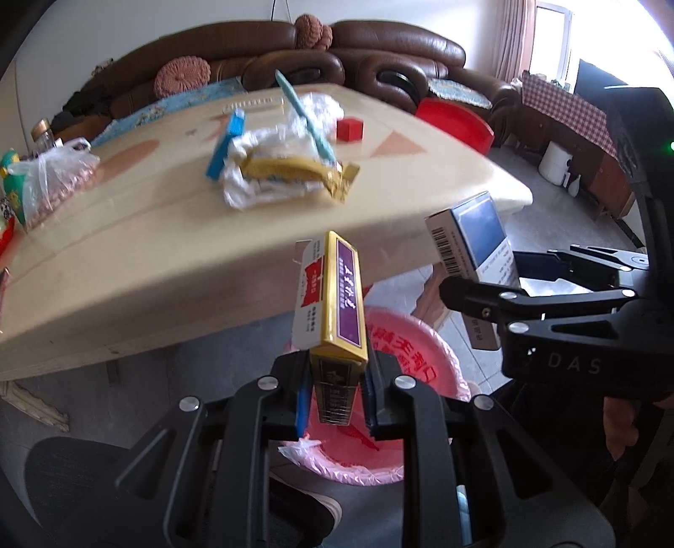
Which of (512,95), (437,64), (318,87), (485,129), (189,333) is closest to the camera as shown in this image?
(189,333)

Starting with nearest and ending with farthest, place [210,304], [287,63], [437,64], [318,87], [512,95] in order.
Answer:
[210,304] → [318,87] → [287,63] → [512,95] → [437,64]

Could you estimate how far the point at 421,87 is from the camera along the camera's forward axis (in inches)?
47.56

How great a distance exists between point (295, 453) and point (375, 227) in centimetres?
26.4

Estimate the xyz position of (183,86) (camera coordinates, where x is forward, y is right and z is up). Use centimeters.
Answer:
(103.5, -90.9, 109.6)

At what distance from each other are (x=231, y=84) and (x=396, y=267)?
1.39 meters

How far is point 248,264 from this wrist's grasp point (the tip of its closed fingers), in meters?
0.10

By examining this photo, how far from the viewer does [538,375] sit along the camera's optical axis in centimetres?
6.3

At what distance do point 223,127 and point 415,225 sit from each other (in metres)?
0.41

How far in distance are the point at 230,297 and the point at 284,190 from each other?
110 mm

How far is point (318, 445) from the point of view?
0.31 m

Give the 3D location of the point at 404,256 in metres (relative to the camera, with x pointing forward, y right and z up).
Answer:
(0.285, 0.076, 0.016)

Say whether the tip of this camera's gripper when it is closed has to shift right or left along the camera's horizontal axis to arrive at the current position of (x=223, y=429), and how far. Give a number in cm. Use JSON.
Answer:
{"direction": "left", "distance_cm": 3.4}

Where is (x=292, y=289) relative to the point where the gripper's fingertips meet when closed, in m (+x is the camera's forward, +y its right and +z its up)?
(0.111, -0.042, 0.018)

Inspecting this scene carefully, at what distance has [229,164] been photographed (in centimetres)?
21.8

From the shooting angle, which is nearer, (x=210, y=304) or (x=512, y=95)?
(x=210, y=304)

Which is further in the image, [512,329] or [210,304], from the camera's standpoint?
[210,304]

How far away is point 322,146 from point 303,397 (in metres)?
0.25

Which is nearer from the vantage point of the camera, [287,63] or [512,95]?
[287,63]

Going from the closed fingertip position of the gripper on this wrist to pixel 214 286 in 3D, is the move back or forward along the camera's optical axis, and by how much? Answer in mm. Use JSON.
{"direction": "forward", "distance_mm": 66}

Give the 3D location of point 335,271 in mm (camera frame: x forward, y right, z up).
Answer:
(100, -1, 0)

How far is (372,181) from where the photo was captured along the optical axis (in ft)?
0.87

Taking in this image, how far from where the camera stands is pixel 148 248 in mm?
192

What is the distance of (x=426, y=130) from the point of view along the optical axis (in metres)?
0.41

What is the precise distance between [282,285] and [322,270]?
0.14 m

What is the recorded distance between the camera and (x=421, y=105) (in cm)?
62.4

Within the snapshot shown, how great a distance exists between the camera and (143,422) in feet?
1.46
